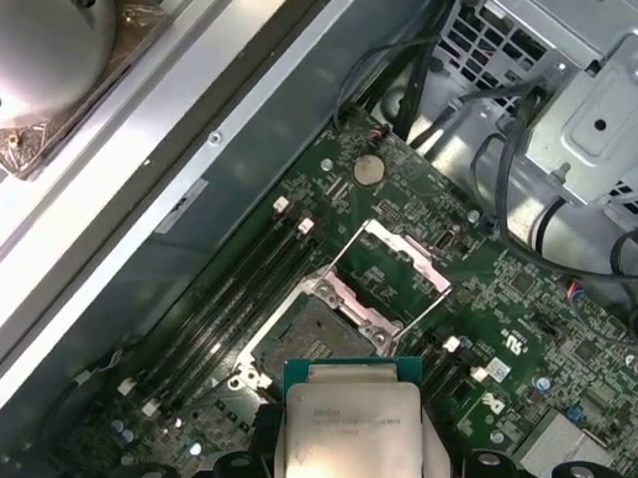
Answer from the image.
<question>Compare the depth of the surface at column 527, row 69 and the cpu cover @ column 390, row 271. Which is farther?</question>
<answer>The cpu cover @ column 390, row 271 is the farther one.</answer>
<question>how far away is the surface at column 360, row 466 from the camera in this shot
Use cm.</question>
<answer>Roughly 15.3 centimeters from the viewpoint.</answer>
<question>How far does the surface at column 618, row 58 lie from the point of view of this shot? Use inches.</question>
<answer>About 9.4 inches.</answer>
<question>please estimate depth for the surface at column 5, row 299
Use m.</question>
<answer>Roughly 0.349 meters.</answer>
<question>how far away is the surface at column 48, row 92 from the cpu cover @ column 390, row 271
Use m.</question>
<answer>Just about 0.254 meters.</answer>
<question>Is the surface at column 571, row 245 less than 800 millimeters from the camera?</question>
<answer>Yep.</answer>
